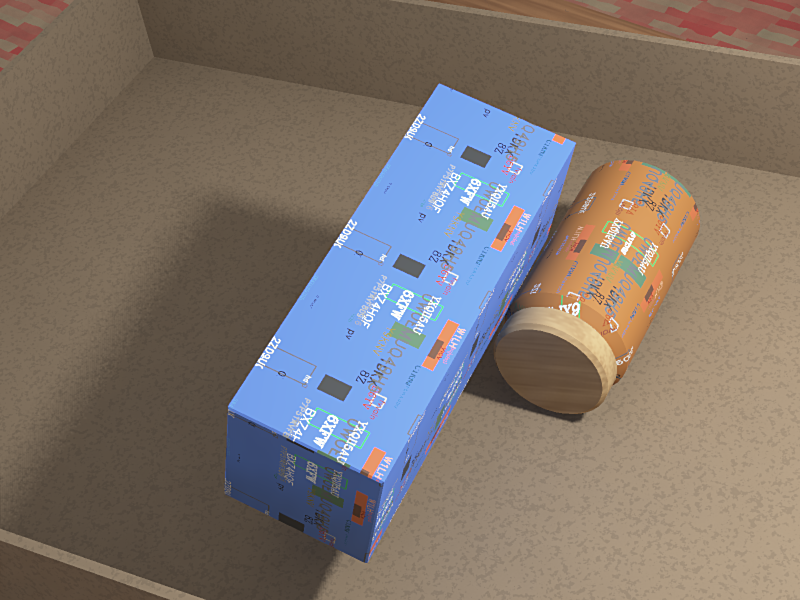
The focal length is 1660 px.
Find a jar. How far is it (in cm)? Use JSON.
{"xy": [596, 287], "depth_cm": 74.8}
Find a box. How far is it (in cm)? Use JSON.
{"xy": [394, 323], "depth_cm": 67.1}
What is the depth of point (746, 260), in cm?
83.3
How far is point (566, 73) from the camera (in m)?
0.898
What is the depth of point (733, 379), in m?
0.775
